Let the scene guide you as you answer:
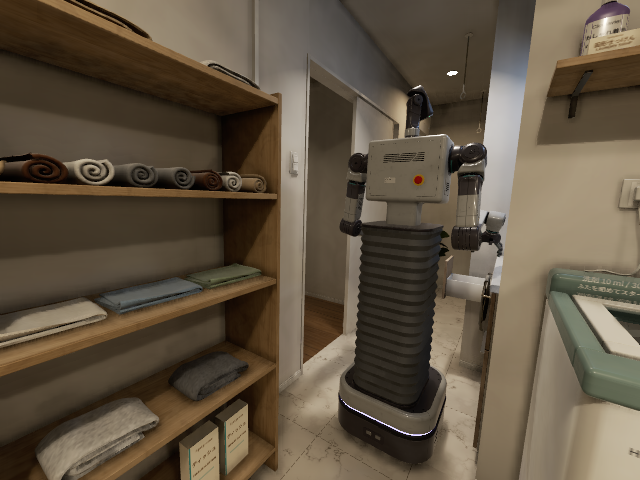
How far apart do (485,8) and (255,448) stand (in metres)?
2.783

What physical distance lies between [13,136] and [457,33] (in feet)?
8.511

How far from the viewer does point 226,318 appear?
1280 millimetres

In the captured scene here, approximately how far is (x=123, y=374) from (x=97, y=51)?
95.9 centimetres

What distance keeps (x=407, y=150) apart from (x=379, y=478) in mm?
1397

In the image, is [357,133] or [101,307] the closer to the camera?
[101,307]

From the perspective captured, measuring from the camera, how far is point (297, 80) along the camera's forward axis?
153.8cm

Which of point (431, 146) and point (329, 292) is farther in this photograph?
point (329, 292)

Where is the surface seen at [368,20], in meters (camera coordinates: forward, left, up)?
(1.975, -0.339, 1.534)

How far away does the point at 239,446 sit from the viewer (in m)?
1.104

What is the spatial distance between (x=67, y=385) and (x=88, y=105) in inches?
32.31

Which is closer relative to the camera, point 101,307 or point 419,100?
point 101,307

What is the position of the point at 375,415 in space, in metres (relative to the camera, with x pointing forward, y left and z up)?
(1.281, -0.252, -0.795)

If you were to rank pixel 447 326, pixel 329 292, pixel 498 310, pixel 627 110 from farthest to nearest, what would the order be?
pixel 329 292 → pixel 447 326 → pixel 498 310 → pixel 627 110

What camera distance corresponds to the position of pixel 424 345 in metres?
1.271

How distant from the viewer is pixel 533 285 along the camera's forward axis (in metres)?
0.979

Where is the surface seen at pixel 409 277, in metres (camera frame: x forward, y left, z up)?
(1.159, -0.367, -0.154)

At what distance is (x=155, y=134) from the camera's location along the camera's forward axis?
966 mm

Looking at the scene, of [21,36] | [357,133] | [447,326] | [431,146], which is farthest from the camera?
[447,326]

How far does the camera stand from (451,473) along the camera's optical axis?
122.2cm

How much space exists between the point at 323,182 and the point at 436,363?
2035mm

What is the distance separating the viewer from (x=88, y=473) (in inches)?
26.24

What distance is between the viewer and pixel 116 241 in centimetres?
90.3
